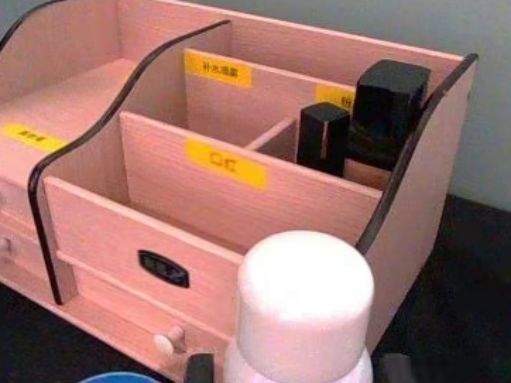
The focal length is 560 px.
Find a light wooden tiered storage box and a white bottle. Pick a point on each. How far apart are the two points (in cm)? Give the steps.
Light wooden tiered storage box: pixel (107, 171), depth ~ 31.9 cm
White bottle: pixel (298, 368), depth ~ 14.6 cm
Gap across the image ~ 11.8 cm
Depth gap = 31.9 - 14.6 = 17.3 cm
Straight-line distance = sqrt(gap across the image**2 + depth gap**2) = sqrt(11.8**2 + 17.3**2) = 20.9 cm
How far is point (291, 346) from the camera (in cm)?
14.0
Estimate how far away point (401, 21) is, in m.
0.417
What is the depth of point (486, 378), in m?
0.291
